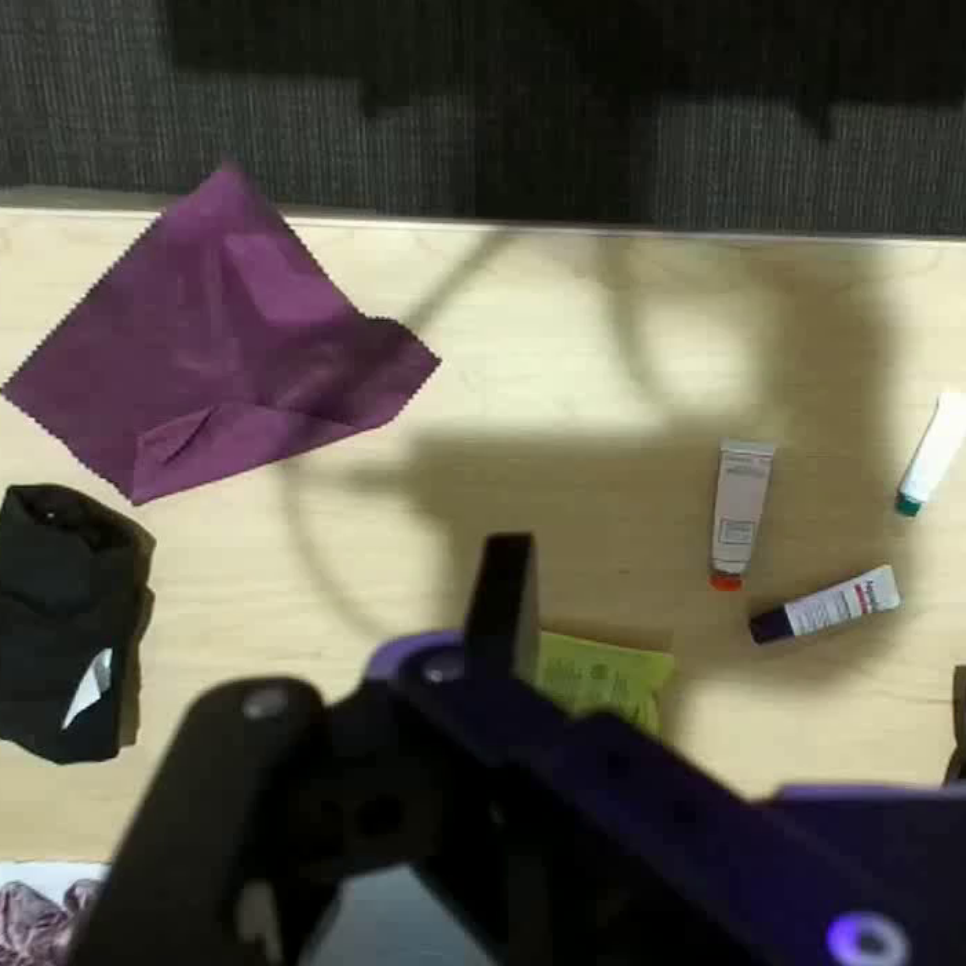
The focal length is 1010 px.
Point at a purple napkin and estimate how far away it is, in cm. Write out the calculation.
Pixel: (211, 347)
Edge pixels: (108, 270), (301, 453)
Span in the image = √((301 − 108)² + (453 − 270)²) = 266 px
Physical span ≈ 12.5 cm
Depth = focal length × physical span / span in the image = 1010 × 12.5 / 266 = 47.5 cm
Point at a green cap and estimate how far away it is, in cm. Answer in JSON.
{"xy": [908, 506], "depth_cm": 54.1}
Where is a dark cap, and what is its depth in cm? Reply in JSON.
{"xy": [772, 624], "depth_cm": 55.2}
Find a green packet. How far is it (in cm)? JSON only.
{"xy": [597, 677], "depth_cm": 56.5}
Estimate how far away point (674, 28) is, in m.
1.152
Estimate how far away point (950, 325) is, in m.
0.517
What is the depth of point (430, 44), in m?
1.156
